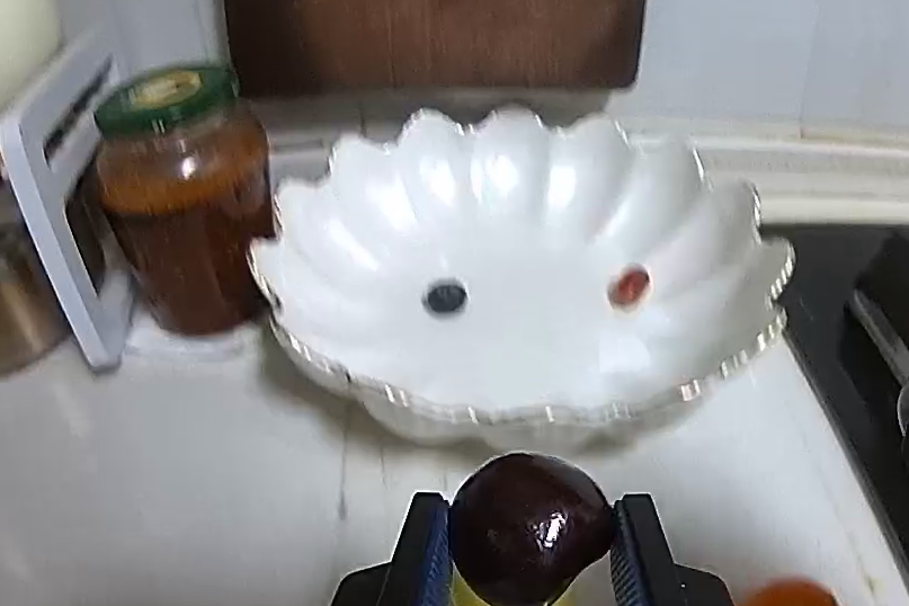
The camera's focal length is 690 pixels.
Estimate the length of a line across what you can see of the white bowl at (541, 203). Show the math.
Physical size ≈ 26.9 cm
Edge pixels: (254, 260), (780, 300)
Size in the image = √((780 - 254)² + (300 - 260)²) = 528 px
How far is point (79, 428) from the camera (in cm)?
32.9
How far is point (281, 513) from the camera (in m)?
0.301
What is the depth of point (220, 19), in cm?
39.8
